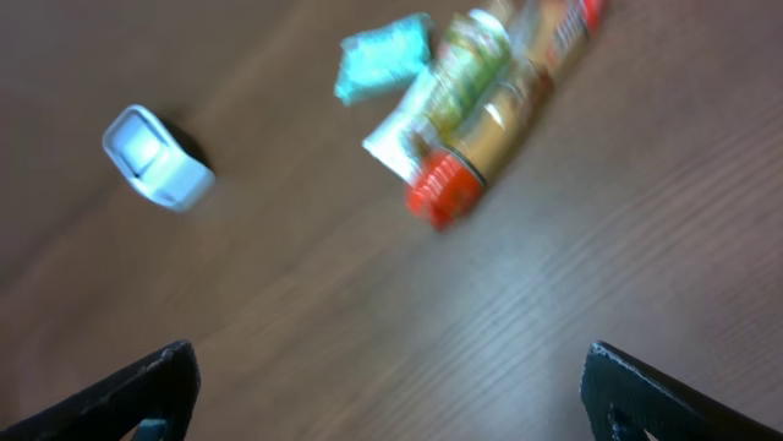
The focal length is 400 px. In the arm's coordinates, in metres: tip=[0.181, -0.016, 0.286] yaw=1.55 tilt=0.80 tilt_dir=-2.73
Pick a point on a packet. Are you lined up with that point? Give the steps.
Packet: at (385, 55)
Going straight down, the gripper lands at: (520, 343)
Error right in the picture ≈ -0.127 m
Error up in the picture ≈ 0.330 m
Picture right, in the arm's axes = (cos(yaw), sin(yaw)) = (cos(1.55), sin(1.55)) = (0.021, 1.000)
Picture up, in the arm's axes = (-sin(yaw), cos(yaw)) = (-1.000, 0.021)
Move = error right * picture right + error up * picture up = -0.127 * (0.021, 1.000) + 0.330 * (-1.000, 0.021) = (-0.333, -0.120) m
Target = tip + move = (0.181, -0.016) + (-0.333, -0.120) = (-0.152, -0.136) m
Distance to move = sqrt((-0.333)^2 + (-0.120)^2) = 0.354 m
Lined up (within 0.02 m)? 0.354 >= 0.02, so no
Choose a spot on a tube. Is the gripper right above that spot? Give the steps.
Tube: at (442, 91)
Going straight down, the gripper lands at: (520, 343)
Error right in the picture ≈ -0.043 m
Error up in the picture ≈ 0.220 m
Picture right, in the arm's axes = (cos(yaw), sin(yaw)) = (cos(1.55), sin(1.55)) = (0.021, 1.000)
Picture up, in the arm's axes = (-sin(yaw), cos(yaw)) = (-1.000, 0.021)
Move = error right * picture right + error up * picture up = -0.043 * (0.021, 1.000) + 0.220 * (-1.000, 0.021) = (-0.221, -0.038) m
Target = tip + move = (0.181, -0.016) + (-0.221, -0.038) = (-0.040, -0.054) m
Distance to move = sqrt((-0.221)^2 + (-0.038)^2) = 0.224 m
Lined up (within 0.02 m)? 0.224 >= 0.02, so no
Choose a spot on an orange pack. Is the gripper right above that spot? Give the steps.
Orange pack: at (497, 129)
Going straight down, the gripper lands at: (520, 343)
Error right in the picture ≈ -0.001 m
Error up in the picture ≈ 0.189 m
Picture right, in the arm's axes = (cos(yaw), sin(yaw)) = (cos(1.55), sin(1.55)) = (0.021, 1.000)
Picture up, in the arm's axes = (-sin(yaw), cos(yaw)) = (-1.000, 0.021)
Move = error right * picture right + error up * picture up = -0.001 * (0.021, 1.000) + 0.189 * (-1.000, 0.021) = (-0.189, 0.003) m
Target = tip + move = (0.181, -0.016) + (-0.189, 0.003) = (-0.008, -0.013) m
Distance to move = sqrt((-0.189)^2 + 0.003^2) = 0.189 m
Lined up (within 0.02 m)? 0.189 >= 0.02, so no
